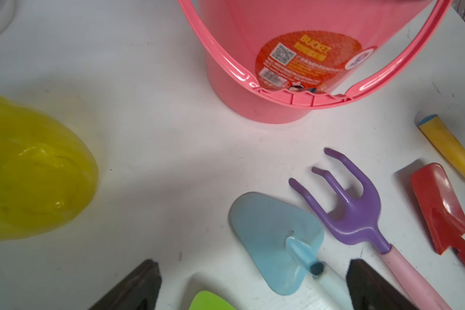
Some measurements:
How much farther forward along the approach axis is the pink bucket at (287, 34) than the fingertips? 8.0 cm.
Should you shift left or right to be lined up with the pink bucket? Right.
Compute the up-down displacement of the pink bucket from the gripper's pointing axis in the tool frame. Up 9.3 cm.
